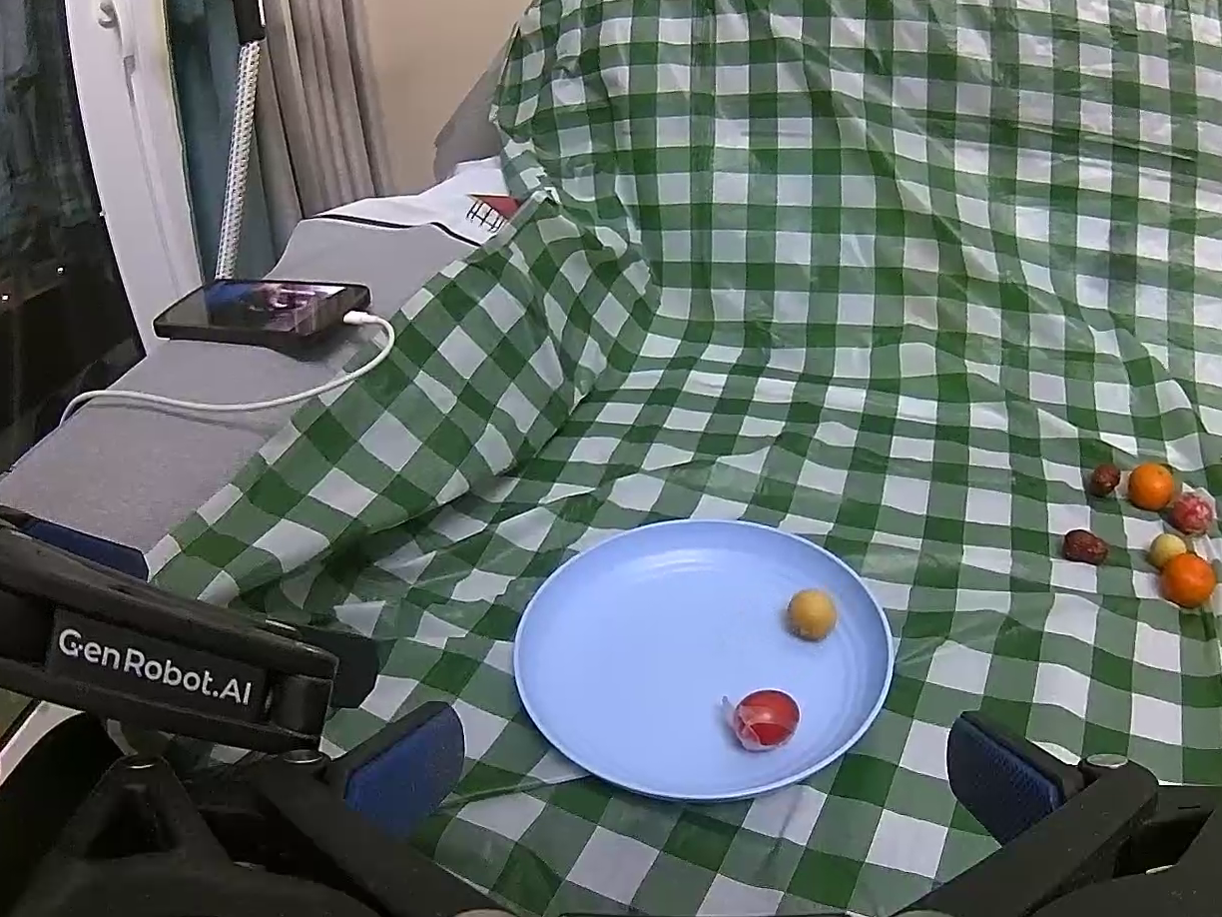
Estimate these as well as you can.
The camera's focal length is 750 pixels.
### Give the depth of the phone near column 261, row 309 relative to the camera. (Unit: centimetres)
That's 41.8 cm.

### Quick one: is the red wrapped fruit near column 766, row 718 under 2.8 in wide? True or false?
True.

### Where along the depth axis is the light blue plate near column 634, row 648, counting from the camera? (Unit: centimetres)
Close to 41.1 cm.

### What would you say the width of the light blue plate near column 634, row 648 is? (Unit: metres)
About 0.198 m across.

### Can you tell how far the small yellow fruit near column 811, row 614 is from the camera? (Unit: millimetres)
Maybe 406 mm.

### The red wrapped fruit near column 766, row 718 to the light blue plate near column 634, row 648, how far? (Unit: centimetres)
Best guess: 9.8 cm.

